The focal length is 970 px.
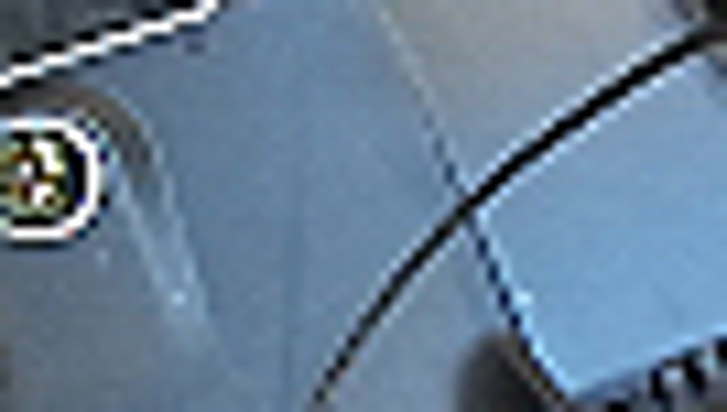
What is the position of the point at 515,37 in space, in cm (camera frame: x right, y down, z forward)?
(7.7, -8.5, 48.9)

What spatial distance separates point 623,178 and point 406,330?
136 millimetres

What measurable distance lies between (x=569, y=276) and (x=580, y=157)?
6.1cm

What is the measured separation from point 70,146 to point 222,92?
0.237 ft

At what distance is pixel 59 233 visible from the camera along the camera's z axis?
1.395ft

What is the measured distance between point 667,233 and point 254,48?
0.720ft

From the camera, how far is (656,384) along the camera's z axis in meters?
0.454

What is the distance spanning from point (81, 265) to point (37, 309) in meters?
0.025

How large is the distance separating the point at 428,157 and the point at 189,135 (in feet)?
0.365

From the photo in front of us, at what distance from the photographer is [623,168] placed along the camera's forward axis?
48.0cm

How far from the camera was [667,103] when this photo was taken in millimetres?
492

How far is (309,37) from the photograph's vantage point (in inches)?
18.44

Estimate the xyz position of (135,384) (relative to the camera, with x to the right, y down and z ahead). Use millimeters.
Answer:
(-97, 77, 420)

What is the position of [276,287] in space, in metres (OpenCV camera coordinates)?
(-0.038, 0.037, 0.437)

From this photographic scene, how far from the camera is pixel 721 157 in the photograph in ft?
1.600

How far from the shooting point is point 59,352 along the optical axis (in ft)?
1.372

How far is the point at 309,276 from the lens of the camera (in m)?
0.441

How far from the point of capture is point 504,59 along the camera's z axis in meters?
0.485
